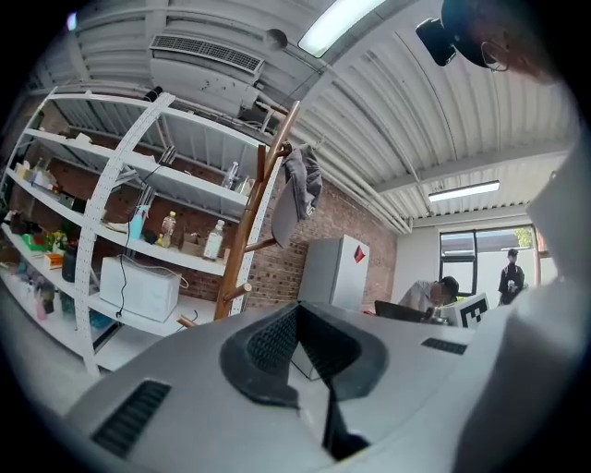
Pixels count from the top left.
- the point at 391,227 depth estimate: 326 centimeters
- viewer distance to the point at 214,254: 73 centimeters
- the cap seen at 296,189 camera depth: 28 centimeters
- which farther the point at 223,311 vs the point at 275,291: the point at 275,291
